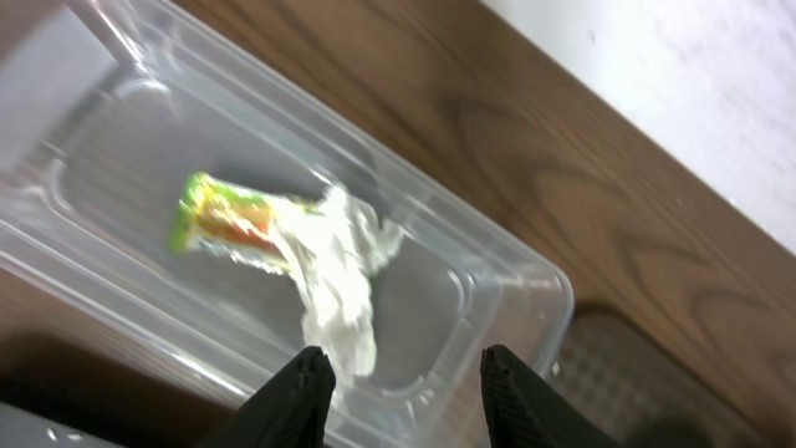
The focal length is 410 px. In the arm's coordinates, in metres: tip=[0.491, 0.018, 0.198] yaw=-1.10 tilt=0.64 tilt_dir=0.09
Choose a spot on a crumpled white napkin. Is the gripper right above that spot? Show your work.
Crumpled white napkin: pixel (336, 280)
Spot straight below the gripper: (330, 313)
Gap right in the picture ≈ 0.002 m
Gap up in the picture ≈ 0.020 m
Picture right, in the arm's axes = (cos(yaw), sin(yaw)) = (cos(-1.10), sin(-1.10)) = (0.454, -0.891)
Picture up, in the arm's axes = (-sin(yaw), cos(yaw)) = (0.891, 0.454)
Move = gap right × picture right + gap up × picture up = 0.002 × (0.454, -0.891) + 0.020 × (0.891, 0.454) = (0.019, 0.007) m
Target = tip + move = (0.491, 0.018) + (0.019, 0.007) = (0.510, 0.025) m
Length of the move = √(0.019² + 0.007²) = 0.02025 m
Lined up (within 0.02 m)? 0.02025 ≥ 0.02, so no
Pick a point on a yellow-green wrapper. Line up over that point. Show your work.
Yellow-green wrapper: pixel (224, 224)
Spot straight below the gripper: (330, 313)
Gap right in the picture ≈ -0.066 m
Gap up in the picture ≈ 0.054 m
Picture right, in the arm's axes = (cos(yaw), sin(yaw)) = (cos(-1.10), sin(-1.10)) = (0.454, -0.891)
Picture up, in the arm's axes = (-sin(yaw), cos(yaw)) = (0.891, 0.454)
Move = gap right × picture right + gap up × picture up = -0.066 × (0.454, -0.891) + 0.054 × (0.891, 0.454) = (0.018, 0.083) m
Target = tip + move = (0.491, 0.018) + (0.018, 0.083) = (0.509, 0.101) m
Length of the move = √(0.018² + 0.083²) = 0.085 m
Lined up before moving (within 0.02 m)? 0.085 ≥ 0.02, so no
